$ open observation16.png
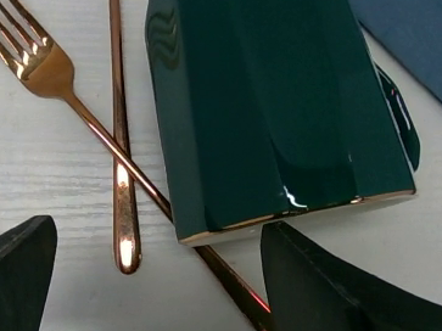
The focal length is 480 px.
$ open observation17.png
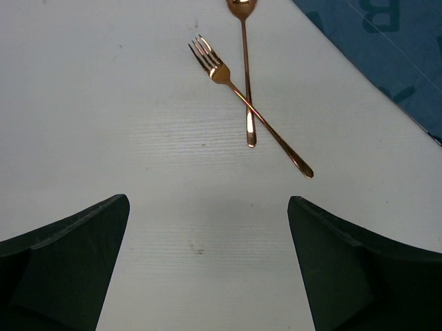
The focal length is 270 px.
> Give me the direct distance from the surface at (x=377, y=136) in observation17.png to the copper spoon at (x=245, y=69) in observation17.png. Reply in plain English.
The distance from the surface at (x=377, y=136) in observation17.png to the copper spoon at (x=245, y=69) in observation17.png is 0.176 meters.
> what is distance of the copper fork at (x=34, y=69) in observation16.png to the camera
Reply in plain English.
The estimated depth of the copper fork at (x=34, y=69) in observation16.png from the camera is 0.205 meters.
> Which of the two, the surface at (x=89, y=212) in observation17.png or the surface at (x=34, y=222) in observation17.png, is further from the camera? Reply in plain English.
When the surface at (x=89, y=212) in observation17.png and the surface at (x=34, y=222) in observation17.png are compared by camera distance, the farther is the surface at (x=34, y=222) in observation17.png.
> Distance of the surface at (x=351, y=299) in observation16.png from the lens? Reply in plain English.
The range from the camera to the surface at (x=351, y=299) in observation16.png is 0.084 meters.
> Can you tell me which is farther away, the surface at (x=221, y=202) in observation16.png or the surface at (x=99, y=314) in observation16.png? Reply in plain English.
Ranking the surface at (x=221, y=202) in observation16.png and the surface at (x=99, y=314) in observation16.png by depth, the farther comes out as the surface at (x=99, y=314) in observation16.png.
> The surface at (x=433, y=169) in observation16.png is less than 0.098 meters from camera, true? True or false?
false
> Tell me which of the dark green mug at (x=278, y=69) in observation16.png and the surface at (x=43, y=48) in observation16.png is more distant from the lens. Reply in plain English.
Comparing how far the dark green mug at (x=278, y=69) in observation16.png and the surface at (x=43, y=48) in observation16.png are from the camera, the farther is the surface at (x=43, y=48) in observation16.png.
